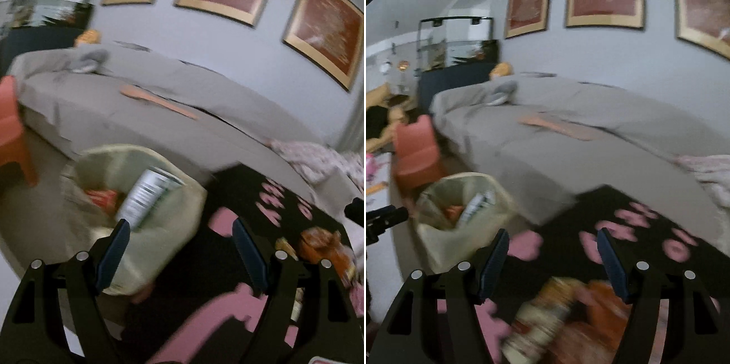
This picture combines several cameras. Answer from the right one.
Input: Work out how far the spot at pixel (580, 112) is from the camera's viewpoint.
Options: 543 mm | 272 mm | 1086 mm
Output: 1086 mm
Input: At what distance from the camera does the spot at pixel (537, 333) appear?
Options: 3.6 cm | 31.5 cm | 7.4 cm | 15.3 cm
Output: 15.3 cm
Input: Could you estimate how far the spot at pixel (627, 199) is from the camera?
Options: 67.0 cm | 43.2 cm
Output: 43.2 cm
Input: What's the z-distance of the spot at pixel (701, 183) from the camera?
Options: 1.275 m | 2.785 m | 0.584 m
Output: 0.584 m
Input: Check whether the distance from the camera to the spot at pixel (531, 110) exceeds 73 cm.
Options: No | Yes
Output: Yes
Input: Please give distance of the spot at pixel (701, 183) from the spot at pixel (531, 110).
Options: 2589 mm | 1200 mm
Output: 1200 mm
